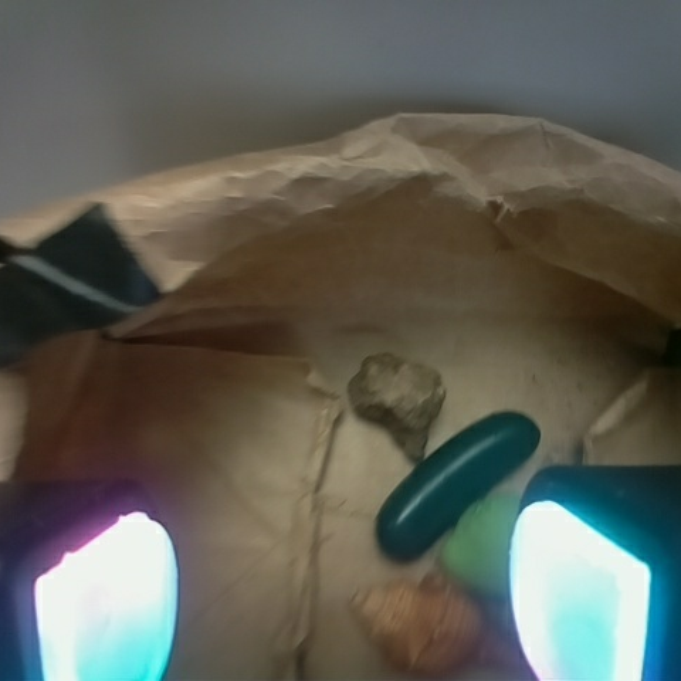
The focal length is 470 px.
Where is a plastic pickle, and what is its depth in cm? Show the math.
Location: (457, 483)
Opposite edges: (379, 545), (525, 415)
Size in pixels = √((525 − 379)² + (545 − 415)²) = 195 px
Real size ≈ 7.2 cm
Depth = focal length × real size ÷ size in pixels = 470 × 7.2 ÷ 195 = 17.4 cm
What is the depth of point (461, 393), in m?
0.195
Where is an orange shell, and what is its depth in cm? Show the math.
Location: (420, 622)
Opposite edges: (371, 640), (481, 613)
Size in pixels = √((481 − 371)² + (640 − 613)²) = 113 px
Real size ≈ 3.8 cm
Depth = focal length × real size ÷ size in pixels = 470 × 3.8 ÷ 113 = 15.8 cm
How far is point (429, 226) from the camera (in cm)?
16.5
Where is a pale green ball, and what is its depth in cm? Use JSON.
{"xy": [484, 546], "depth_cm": 15.5}
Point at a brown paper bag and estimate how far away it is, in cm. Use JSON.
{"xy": [490, 186], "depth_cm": 11.7}
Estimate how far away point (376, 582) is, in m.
0.172
